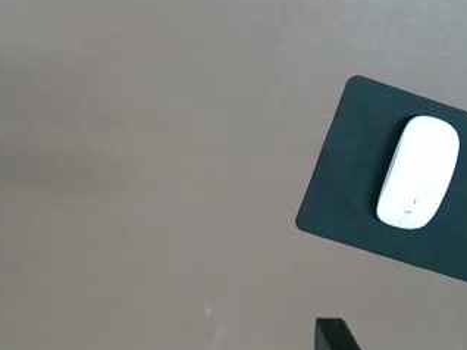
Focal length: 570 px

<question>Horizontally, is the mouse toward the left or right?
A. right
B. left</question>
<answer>A.</answer>
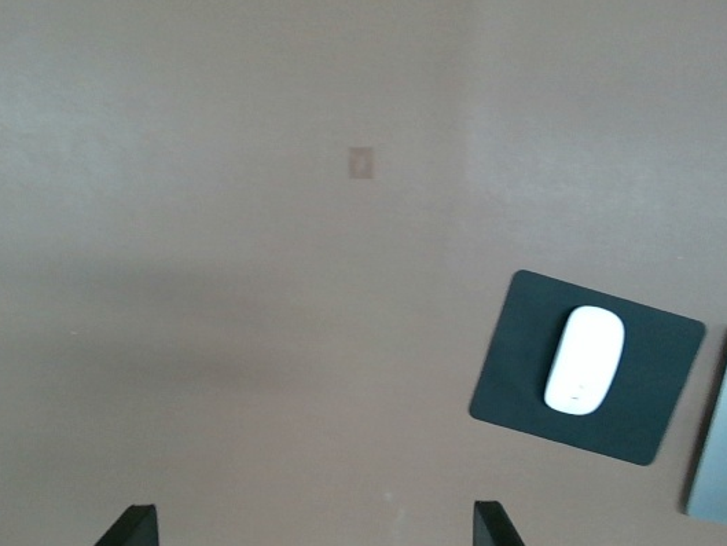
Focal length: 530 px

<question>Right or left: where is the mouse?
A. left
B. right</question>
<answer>B.</answer>
